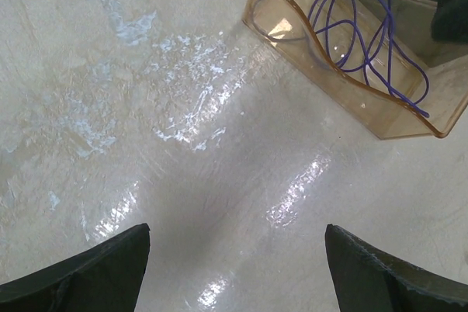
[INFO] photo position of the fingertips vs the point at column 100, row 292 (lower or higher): higher
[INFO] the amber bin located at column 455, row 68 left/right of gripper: right
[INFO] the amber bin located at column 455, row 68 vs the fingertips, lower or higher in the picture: higher
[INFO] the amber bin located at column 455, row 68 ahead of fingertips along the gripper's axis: 13.7 cm
